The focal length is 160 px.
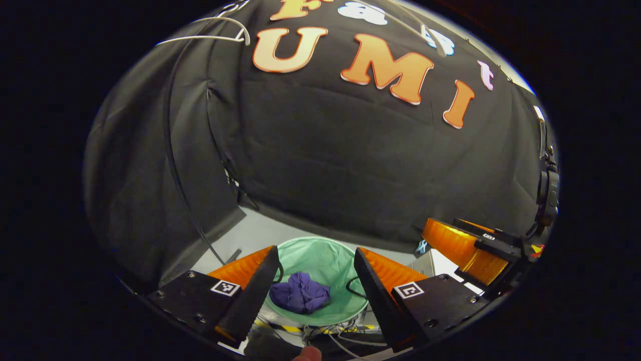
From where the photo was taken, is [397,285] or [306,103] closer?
[397,285]

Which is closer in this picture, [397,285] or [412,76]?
[397,285]

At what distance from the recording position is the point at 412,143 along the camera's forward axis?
0.59 metres

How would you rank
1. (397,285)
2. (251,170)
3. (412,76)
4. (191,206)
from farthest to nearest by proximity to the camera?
(251,170) > (191,206) > (412,76) > (397,285)

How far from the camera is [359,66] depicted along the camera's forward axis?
17.38 inches

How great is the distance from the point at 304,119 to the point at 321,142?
13.5 cm

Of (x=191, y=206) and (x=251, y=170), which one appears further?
(x=251, y=170)

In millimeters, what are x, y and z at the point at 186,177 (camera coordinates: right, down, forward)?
(-650, -23, 576)

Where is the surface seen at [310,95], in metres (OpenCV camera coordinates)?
(-0.039, -0.390, 0.549)

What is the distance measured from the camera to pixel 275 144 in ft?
2.35

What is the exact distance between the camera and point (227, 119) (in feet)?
2.14

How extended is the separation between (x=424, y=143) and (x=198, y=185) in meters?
1.11

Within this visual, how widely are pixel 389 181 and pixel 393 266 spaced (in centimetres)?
67.1

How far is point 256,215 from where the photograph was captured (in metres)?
0.91

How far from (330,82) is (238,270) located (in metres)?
0.66

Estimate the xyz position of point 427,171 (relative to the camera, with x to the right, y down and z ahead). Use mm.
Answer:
(520, -56, 645)

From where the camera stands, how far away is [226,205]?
864mm

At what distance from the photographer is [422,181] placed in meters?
0.68

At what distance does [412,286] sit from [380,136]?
0.65 m

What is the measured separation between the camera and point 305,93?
54.6 cm

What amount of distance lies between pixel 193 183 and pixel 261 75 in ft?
2.17

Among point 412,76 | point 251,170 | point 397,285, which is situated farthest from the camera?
point 251,170

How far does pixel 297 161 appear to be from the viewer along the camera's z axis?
743mm
